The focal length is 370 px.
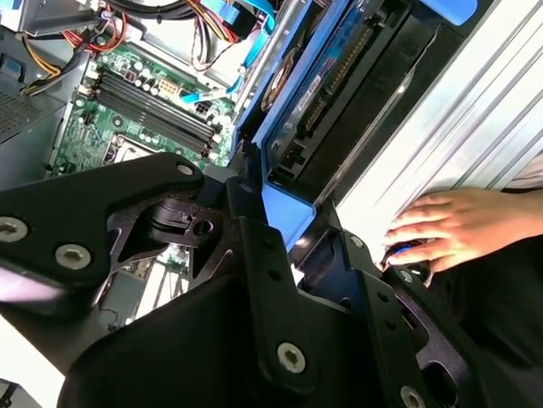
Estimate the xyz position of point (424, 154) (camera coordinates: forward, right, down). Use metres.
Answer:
(0.461, 0.192, -0.062)

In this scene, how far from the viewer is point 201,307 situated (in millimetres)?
75

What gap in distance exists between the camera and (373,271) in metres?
0.117

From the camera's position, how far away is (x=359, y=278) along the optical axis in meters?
0.101

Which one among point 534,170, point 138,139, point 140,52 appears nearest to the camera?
point 140,52

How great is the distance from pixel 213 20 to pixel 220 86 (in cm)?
9.7

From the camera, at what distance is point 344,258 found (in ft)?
0.379

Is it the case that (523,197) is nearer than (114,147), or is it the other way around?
(114,147)

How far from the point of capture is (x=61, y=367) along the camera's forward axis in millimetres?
58

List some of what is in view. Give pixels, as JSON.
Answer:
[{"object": "disk", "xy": [332, 81]}]

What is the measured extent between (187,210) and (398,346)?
6.5 cm

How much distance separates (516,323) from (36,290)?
74.7 centimetres

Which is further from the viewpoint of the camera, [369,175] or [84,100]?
[369,175]

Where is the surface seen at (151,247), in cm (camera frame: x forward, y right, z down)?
(10.8, -3.6, 1.3)

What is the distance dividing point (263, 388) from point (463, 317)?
0.791 m

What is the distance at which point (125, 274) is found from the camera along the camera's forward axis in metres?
0.462

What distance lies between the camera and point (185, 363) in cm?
6.2

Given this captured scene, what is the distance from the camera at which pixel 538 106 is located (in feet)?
1.421
